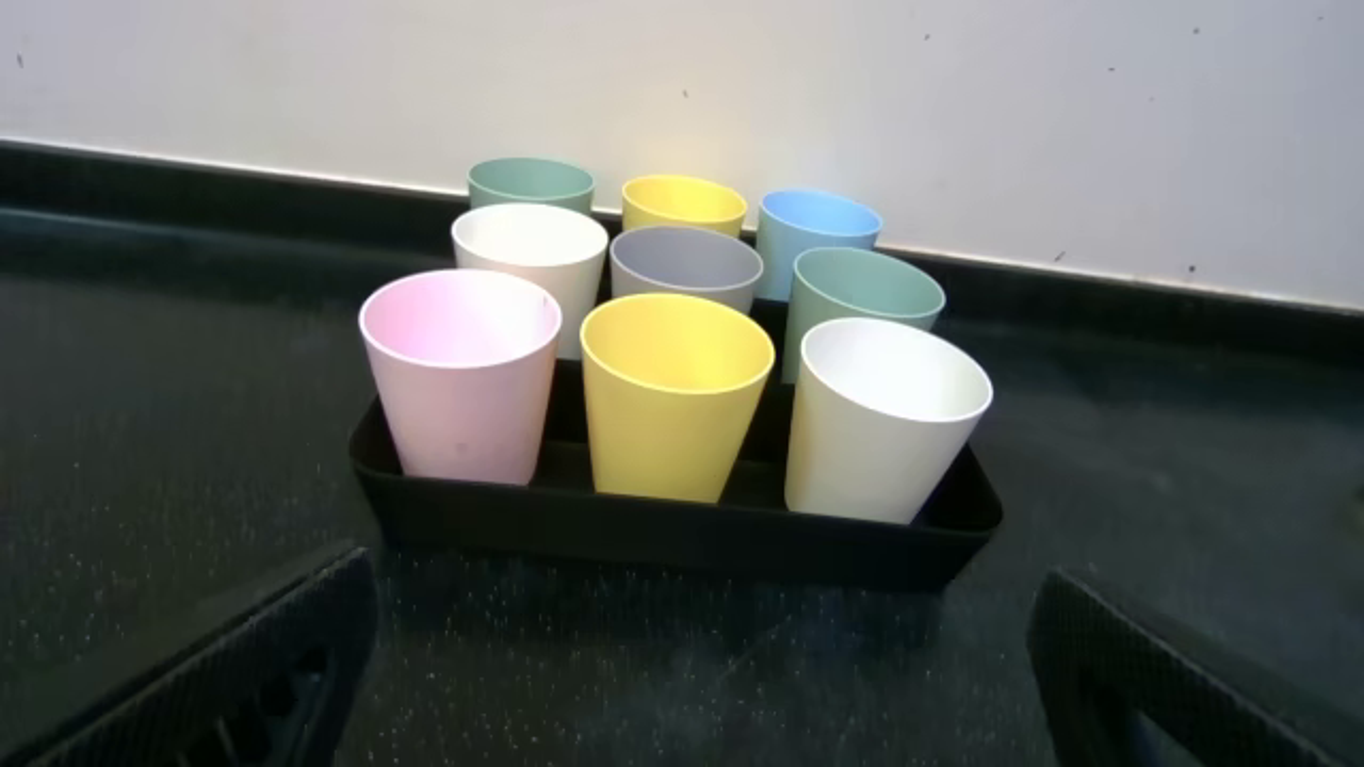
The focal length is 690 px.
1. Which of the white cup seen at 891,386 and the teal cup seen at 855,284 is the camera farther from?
The teal cup is the more distant one.
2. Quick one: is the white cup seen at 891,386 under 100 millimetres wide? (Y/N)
Y
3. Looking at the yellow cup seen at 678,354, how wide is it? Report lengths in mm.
63 millimetres
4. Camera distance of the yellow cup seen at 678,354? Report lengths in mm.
Around 303 millimetres.
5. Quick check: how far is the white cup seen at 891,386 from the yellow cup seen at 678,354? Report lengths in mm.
The distance is about 98 millimetres.
